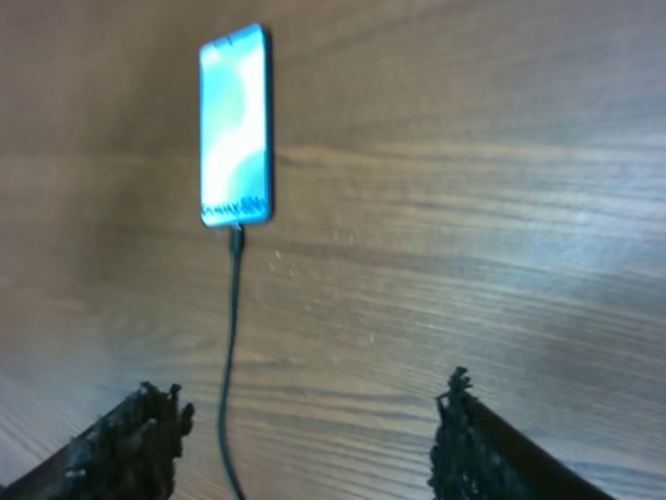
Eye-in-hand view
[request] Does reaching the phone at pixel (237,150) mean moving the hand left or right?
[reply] left
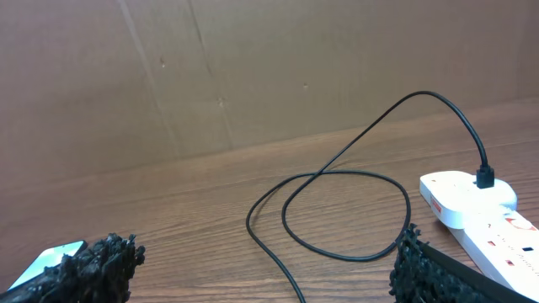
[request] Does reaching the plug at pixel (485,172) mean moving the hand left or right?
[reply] right
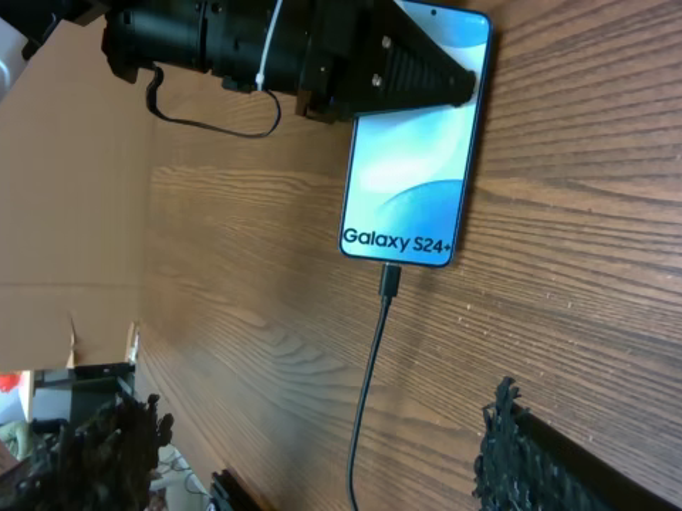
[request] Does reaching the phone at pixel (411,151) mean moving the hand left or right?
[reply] right
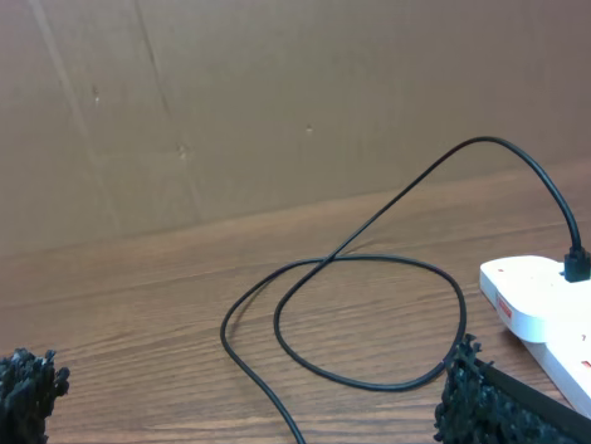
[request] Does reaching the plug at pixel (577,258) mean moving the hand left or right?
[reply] right
